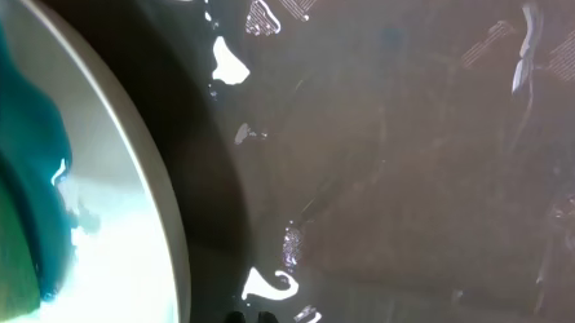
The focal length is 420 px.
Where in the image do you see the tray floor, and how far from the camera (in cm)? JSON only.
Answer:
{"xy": [449, 178], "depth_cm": 9.4}

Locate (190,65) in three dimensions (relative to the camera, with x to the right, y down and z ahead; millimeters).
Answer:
(-25, -25, 107)

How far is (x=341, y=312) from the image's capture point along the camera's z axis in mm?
110

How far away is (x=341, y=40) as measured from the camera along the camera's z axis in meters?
0.094

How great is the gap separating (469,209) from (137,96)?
0.089 m

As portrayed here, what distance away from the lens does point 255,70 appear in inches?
4.02

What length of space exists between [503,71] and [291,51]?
4.4 centimetres

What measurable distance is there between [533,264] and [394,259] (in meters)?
0.028

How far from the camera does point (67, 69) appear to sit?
0.117 meters

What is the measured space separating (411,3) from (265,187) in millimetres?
54

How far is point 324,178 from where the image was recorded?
0.337 ft

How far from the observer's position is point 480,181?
0.301 ft

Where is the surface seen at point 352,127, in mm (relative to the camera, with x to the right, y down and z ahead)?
(14, -8, 98)

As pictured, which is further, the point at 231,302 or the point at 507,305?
the point at 231,302

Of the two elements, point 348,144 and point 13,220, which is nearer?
point 348,144

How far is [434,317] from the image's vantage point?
4.00 inches

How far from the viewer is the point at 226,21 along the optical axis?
0.102m
